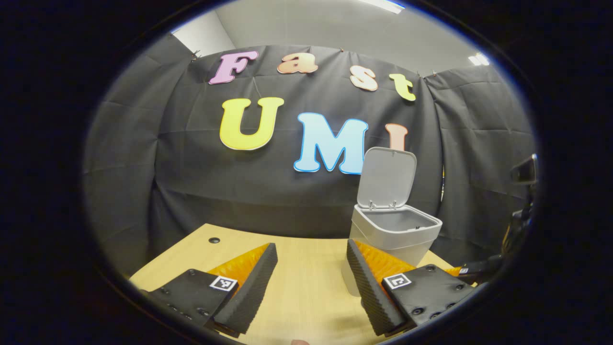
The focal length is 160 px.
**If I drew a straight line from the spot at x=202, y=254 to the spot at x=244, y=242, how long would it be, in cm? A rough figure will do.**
I get 23 cm.

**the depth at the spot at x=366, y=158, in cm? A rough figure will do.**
That's 44 cm.

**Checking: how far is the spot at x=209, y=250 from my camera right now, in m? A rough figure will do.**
Estimated at 0.50 m.

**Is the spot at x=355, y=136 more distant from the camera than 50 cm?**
Yes

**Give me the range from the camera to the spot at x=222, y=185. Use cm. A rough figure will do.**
70 cm, roughly.

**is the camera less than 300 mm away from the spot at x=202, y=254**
No

